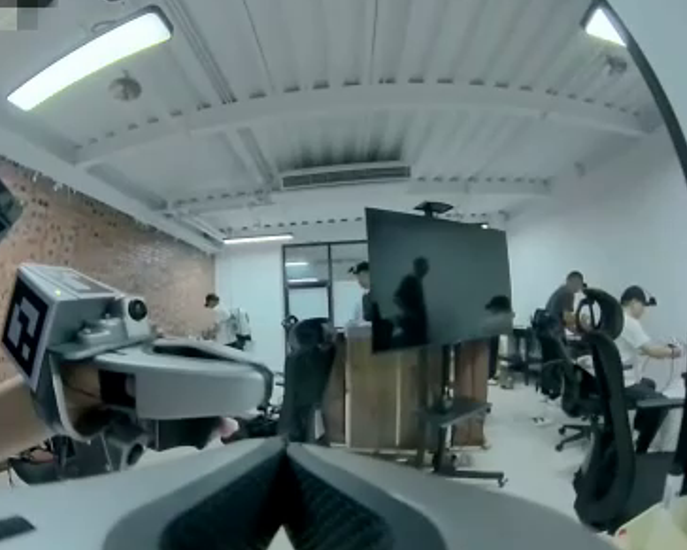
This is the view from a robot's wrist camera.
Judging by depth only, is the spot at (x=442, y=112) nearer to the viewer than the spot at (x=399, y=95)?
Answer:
no
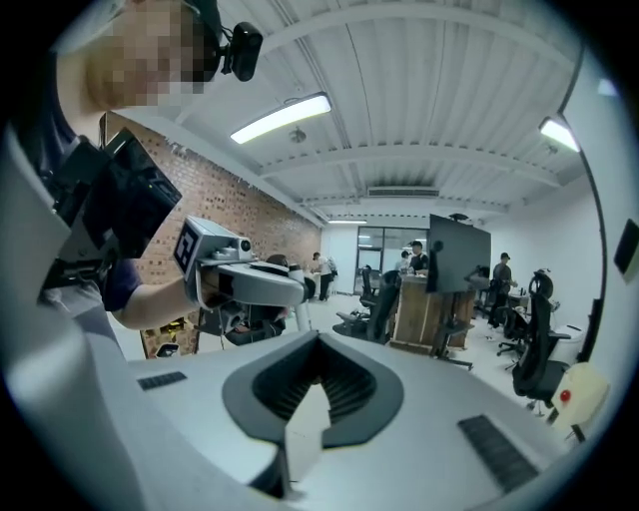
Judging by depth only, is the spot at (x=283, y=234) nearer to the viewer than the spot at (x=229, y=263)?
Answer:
no
